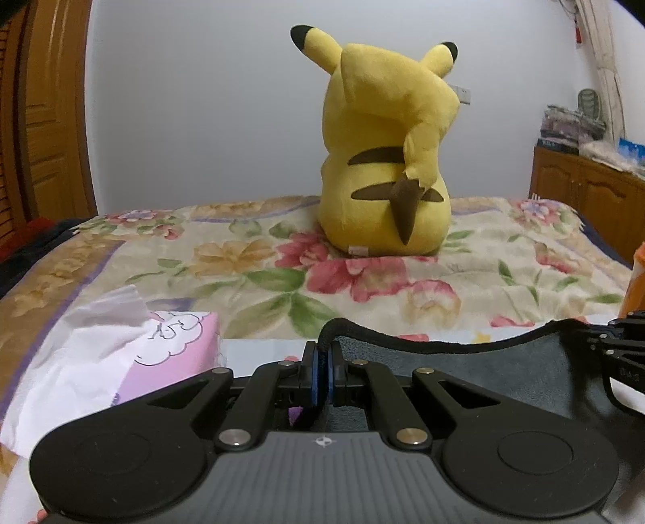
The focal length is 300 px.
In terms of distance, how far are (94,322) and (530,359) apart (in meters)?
0.35

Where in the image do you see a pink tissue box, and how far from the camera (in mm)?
(161, 354), 166 mm

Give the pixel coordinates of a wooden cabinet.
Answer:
(588, 193)

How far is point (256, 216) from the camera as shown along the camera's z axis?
654 millimetres

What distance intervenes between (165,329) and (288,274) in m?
0.25

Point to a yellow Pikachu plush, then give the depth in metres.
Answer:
(387, 161), 0.437 metres

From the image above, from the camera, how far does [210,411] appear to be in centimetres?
7.1

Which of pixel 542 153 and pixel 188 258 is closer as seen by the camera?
pixel 188 258

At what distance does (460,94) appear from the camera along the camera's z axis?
4.136ft

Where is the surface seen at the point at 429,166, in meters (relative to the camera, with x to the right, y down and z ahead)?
(0.151, -0.166, 0.401)

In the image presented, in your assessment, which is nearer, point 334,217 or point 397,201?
point 397,201

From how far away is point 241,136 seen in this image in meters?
1.30

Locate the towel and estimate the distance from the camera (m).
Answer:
(492, 371), 0.215 m

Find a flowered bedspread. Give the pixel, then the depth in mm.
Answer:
(282,266), 474 mm

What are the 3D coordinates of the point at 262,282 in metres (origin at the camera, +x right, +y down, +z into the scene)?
(-0.089, 0.005, 0.415)

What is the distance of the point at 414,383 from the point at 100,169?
1.86 metres

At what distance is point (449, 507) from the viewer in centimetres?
3.7

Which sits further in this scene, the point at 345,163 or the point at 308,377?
the point at 345,163

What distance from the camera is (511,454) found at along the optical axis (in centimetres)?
4.7

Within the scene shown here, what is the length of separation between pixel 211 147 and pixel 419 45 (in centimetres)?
118.7

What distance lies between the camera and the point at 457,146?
141.2 centimetres

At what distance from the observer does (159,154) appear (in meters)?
1.28
